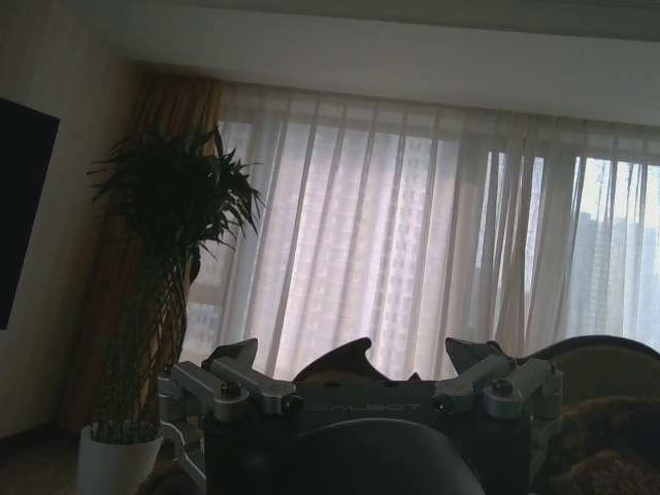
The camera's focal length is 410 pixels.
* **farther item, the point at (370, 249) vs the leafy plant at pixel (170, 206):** The point at (370, 249).
